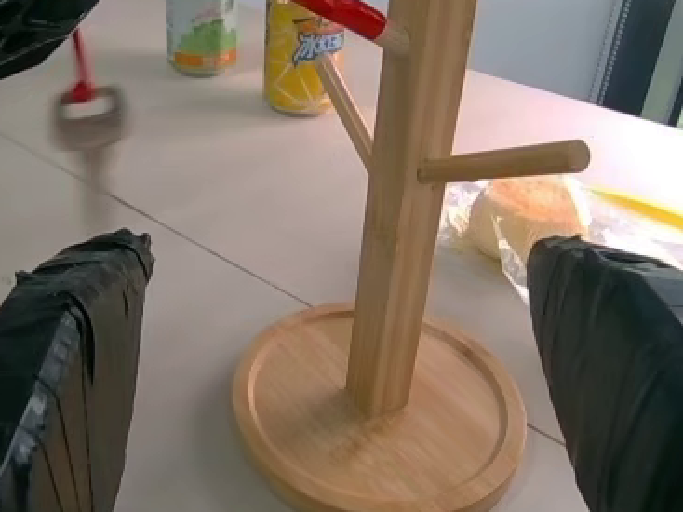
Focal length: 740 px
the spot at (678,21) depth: 86.4 cm
